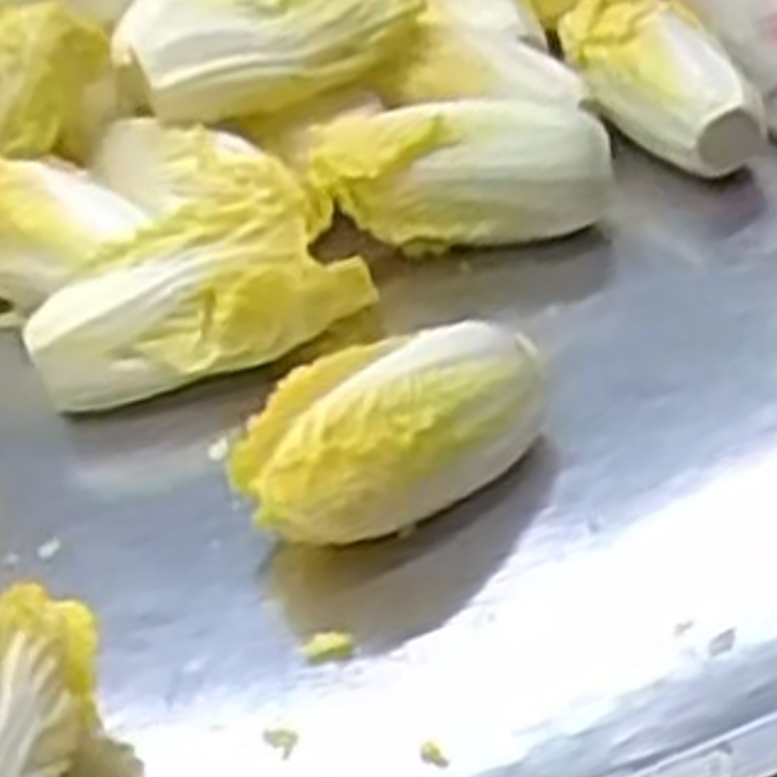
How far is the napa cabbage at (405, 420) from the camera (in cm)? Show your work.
Opposite edges: (232, 486), (545, 369)
Physical size ≈ 11.2 cm
Apparent size = √((545 − 232)² + (486 − 369)²) = 334 px
Focal length ≈ 1790 px
Depth = focal length × physical size / apparent size = 1790 × 11.2 / 334 = 60.0 cm
